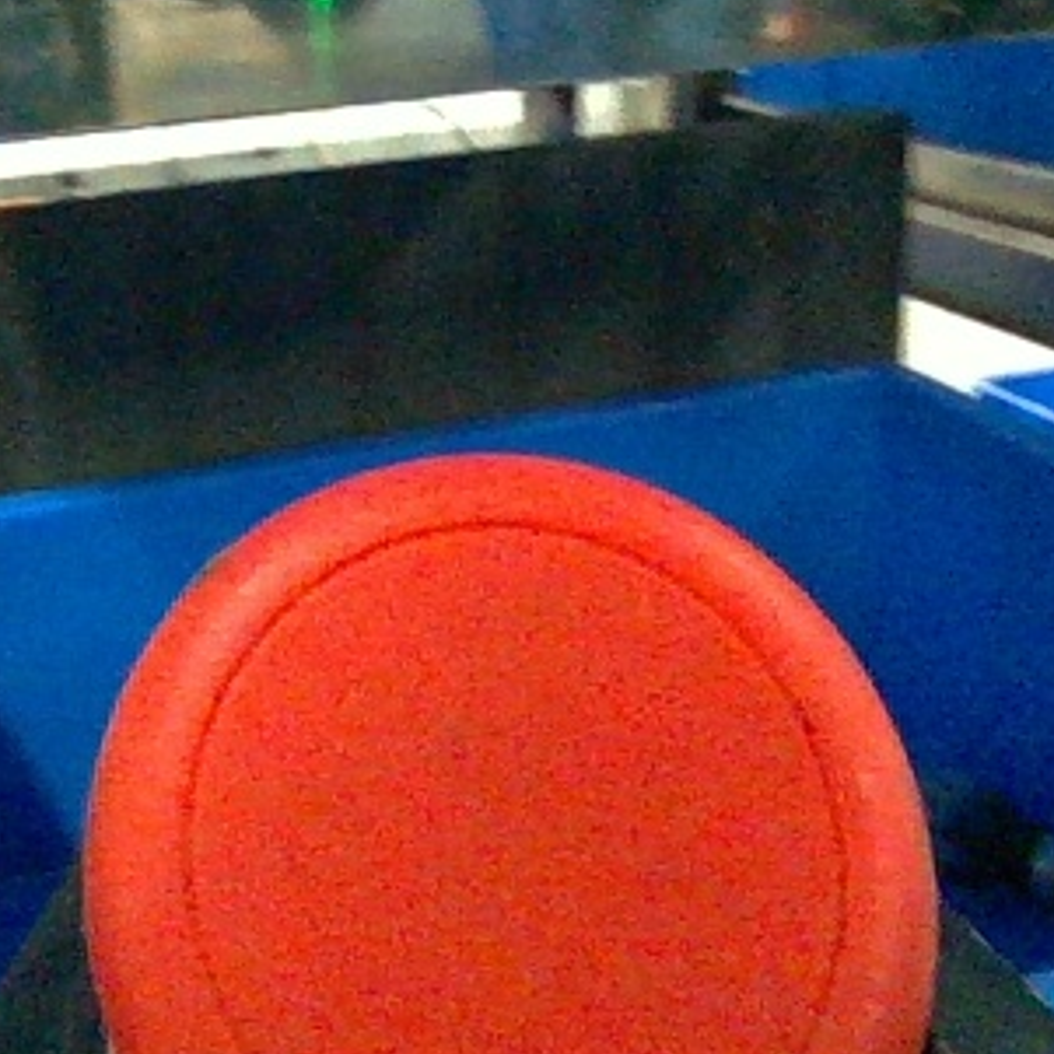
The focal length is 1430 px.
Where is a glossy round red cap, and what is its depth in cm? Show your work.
Position in the image: (516, 828)
Edges: (89, 819), (926, 819)
Apparent size = 926 - 89 = 837 px
Physical size ≈ 4.0 cm
Depth = focal length × physical size / apparent size = 1430 × 4.0 / 837 = 6.8 cm
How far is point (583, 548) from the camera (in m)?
0.068
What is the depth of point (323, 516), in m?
0.070
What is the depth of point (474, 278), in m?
0.584
